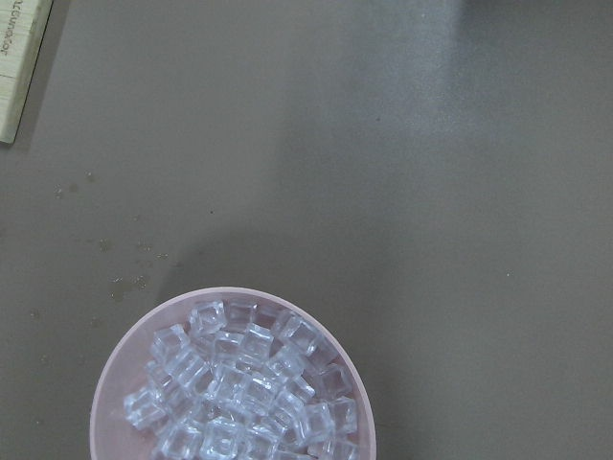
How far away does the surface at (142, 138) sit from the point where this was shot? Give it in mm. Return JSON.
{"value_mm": 433}
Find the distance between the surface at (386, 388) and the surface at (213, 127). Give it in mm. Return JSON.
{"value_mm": 283}
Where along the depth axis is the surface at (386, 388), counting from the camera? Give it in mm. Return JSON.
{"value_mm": 374}
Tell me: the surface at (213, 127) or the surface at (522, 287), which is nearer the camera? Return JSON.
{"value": "surface at (522, 287)"}
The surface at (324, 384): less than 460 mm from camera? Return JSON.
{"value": true}
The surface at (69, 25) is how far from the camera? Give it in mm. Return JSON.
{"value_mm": 460}
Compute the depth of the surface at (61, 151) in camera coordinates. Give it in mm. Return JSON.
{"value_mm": 447}
